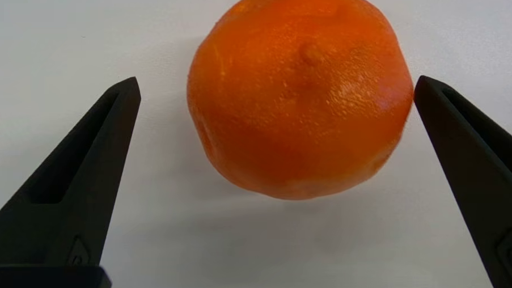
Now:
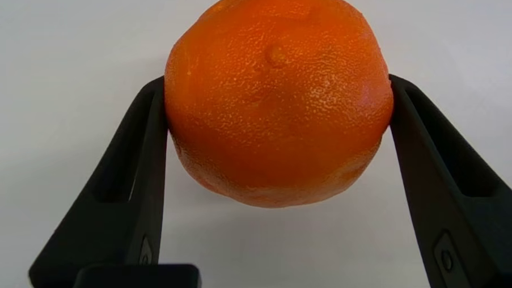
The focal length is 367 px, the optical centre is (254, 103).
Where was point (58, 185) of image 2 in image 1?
hidden
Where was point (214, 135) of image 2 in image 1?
moved
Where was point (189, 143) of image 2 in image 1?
on the gripper
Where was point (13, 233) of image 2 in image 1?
hidden
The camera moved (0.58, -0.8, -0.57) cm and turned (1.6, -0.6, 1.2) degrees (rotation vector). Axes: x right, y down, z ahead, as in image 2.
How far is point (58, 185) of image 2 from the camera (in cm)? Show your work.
Same point in image 1: hidden, so can't triangulate
Depth by eye ≈ 17.4 cm
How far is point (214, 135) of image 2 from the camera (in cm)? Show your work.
Same point in image 1: it moved, so can't triangulate
Depth by eye ≈ 9.1 cm
